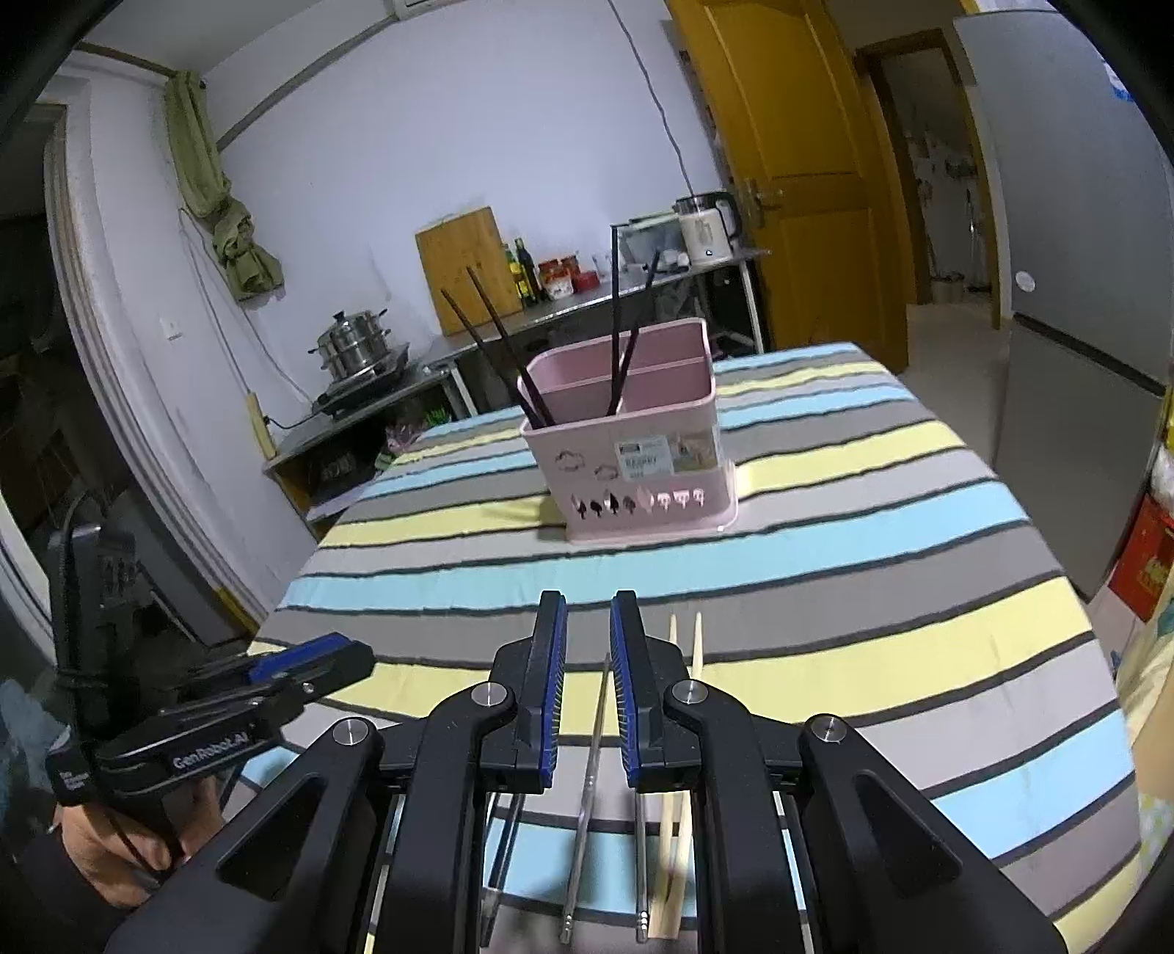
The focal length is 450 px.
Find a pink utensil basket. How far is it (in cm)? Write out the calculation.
Position in the image: (646, 472)
Edge pixels: (535, 457), (717, 422)
Apparent span = sqrt((717 - 535)^2 + (457 - 422)^2) = 185 px
Physical span ≈ 13.6 cm
Distance = focal length * physical span / apparent span = 450 * 13.6 / 185 = 33.1 cm
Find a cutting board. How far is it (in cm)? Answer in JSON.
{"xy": [467, 240], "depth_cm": 144.4}
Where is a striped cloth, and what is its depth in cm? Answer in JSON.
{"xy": [878, 584], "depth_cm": 23.6}
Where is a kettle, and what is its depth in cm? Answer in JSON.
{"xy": [703, 223], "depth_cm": 120.0}
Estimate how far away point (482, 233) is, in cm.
143.5
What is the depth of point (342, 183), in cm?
125.6
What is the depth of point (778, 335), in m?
1.529
